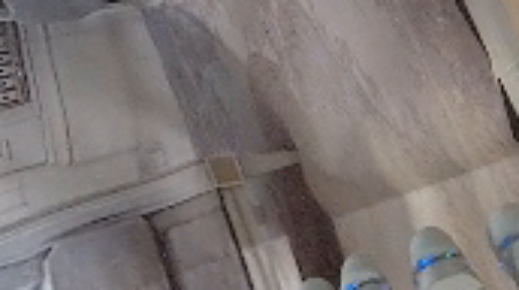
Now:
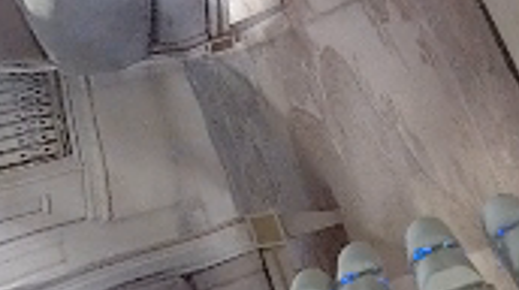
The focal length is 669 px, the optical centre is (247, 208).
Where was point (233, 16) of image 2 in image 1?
out of view
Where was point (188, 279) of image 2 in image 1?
[148, 218]
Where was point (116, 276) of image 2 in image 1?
[76, 218]
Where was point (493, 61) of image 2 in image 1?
[444, 4]
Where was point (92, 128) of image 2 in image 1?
[51, 75]
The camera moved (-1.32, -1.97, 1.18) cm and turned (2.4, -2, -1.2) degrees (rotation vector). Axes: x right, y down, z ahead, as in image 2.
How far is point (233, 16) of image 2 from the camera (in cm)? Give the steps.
Match in image 1: out of view, so can't triangulate
Estimated depth: about 58.7 cm
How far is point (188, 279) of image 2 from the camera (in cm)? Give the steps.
Match in image 1: (148, 218)
Lens distortion: small, but non-square pixels can throw off triangulation
Estimated depth: about 46.0 cm
